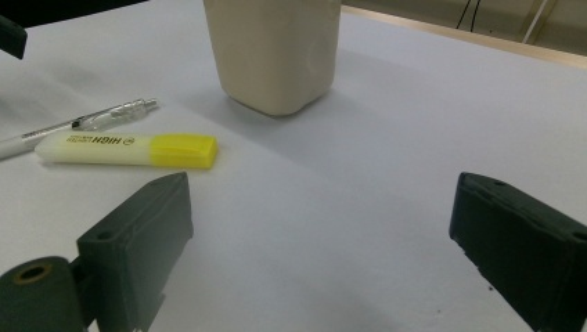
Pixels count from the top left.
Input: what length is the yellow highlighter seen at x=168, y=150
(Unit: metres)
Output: 0.118 m
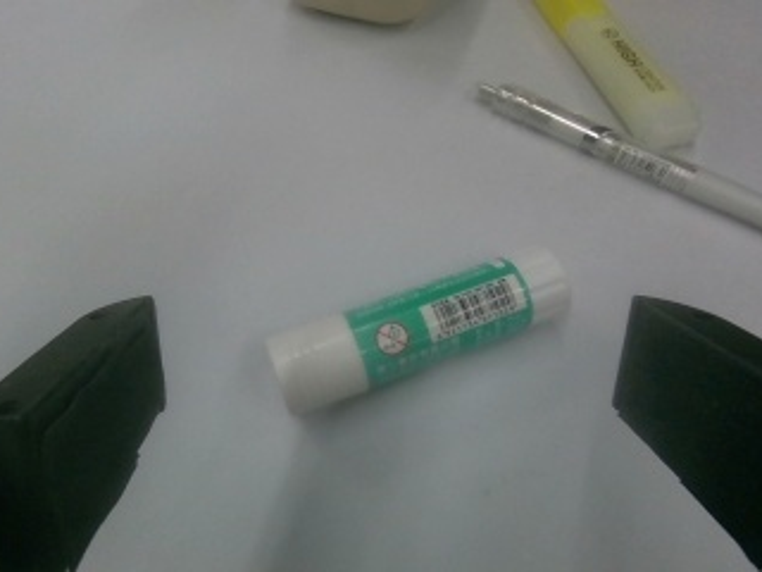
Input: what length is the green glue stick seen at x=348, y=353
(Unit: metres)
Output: 0.093 m
